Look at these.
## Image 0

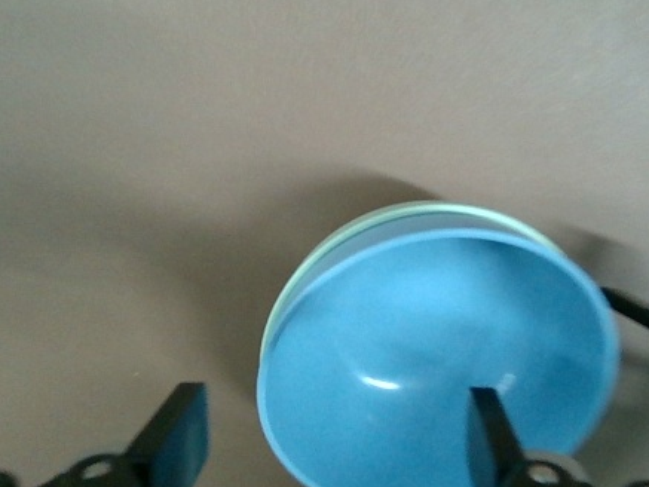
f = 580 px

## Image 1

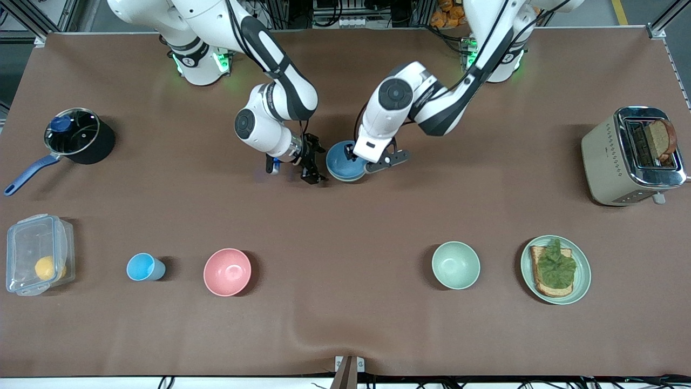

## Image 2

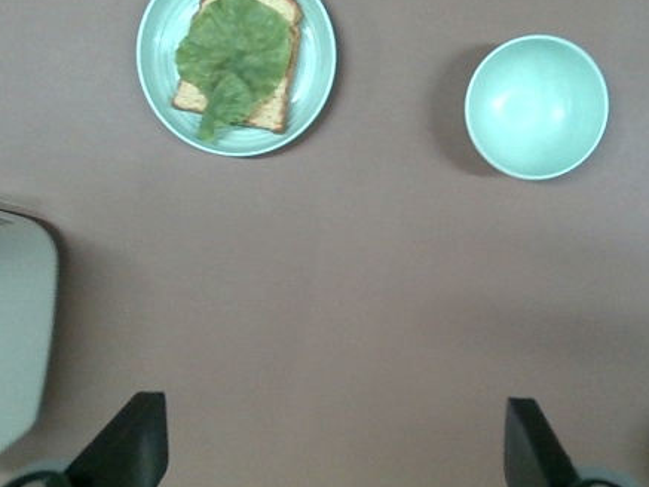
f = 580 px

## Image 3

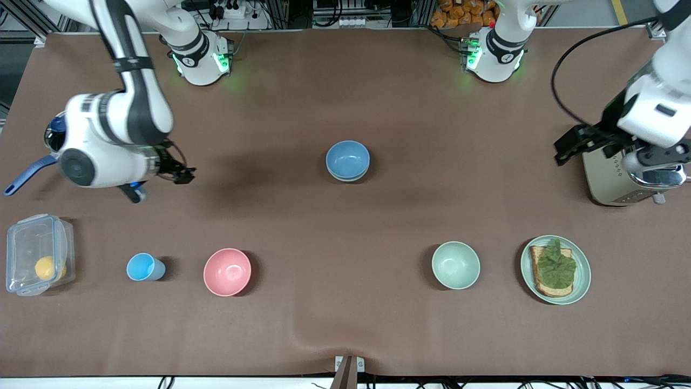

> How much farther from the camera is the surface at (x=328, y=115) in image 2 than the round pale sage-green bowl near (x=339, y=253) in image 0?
405 millimetres
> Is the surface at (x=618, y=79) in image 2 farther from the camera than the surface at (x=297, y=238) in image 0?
Yes
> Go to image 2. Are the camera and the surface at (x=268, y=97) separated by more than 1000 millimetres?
No
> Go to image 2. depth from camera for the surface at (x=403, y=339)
Around 622 millimetres
